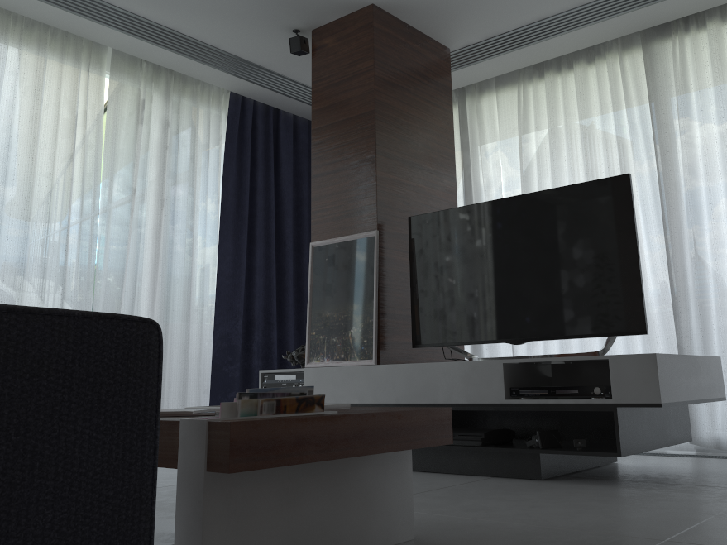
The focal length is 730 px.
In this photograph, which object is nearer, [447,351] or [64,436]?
[64,436]

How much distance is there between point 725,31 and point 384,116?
2150mm

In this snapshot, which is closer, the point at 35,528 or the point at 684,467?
the point at 35,528

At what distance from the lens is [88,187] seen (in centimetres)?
451

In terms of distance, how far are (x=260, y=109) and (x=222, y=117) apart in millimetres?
351

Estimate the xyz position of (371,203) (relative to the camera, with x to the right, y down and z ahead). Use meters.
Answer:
(0.05, -0.38, 3.95)

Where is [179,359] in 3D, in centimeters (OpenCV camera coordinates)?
(-120, 56, 488)

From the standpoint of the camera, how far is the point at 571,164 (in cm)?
482

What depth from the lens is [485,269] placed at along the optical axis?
3614 millimetres

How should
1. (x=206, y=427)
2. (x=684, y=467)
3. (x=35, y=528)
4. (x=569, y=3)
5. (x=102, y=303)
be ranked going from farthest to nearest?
(x=102, y=303), (x=569, y=3), (x=684, y=467), (x=206, y=427), (x=35, y=528)

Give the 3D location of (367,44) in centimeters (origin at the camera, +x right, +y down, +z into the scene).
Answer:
(2, -131, 410)

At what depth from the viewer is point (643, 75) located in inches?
179

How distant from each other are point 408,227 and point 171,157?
1878mm

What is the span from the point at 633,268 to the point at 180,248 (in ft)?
9.98

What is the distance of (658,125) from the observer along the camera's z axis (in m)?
4.43

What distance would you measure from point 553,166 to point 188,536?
3.89 meters

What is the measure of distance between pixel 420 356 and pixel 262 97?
2532 millimetres

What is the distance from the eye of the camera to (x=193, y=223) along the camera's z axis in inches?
197

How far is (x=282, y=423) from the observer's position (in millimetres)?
1636

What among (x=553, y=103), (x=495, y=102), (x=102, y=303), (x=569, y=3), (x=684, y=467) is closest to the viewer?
(x=684, y=467)

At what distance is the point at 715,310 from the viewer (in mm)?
4163

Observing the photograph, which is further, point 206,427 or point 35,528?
point 206,427

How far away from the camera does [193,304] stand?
199 inches
